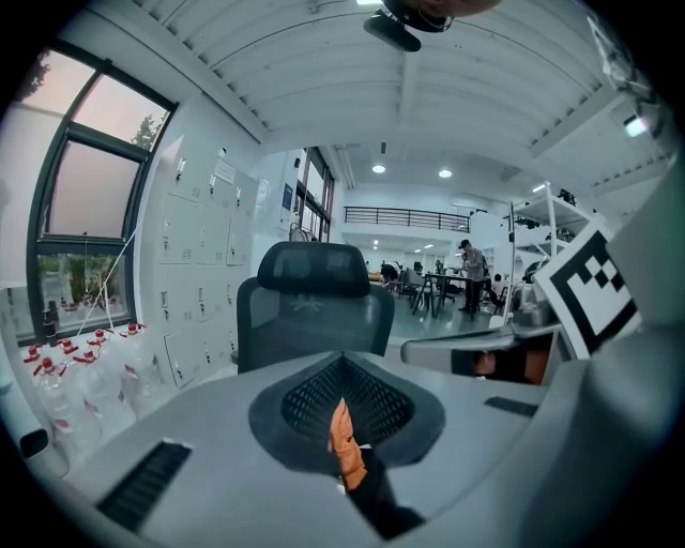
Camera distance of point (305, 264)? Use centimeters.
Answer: Its depth is about 51.7 centimeters.
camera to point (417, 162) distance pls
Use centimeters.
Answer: Point (417, 162) sits about 470.1 centimeters away.
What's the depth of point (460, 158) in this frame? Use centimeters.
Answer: I'd estimate 405.7 centimeters.
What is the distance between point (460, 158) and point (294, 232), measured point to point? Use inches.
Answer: Around 231.0 inches.
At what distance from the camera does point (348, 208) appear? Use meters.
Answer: I'd say 5.742 meters.
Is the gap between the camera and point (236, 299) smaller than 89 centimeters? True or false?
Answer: false
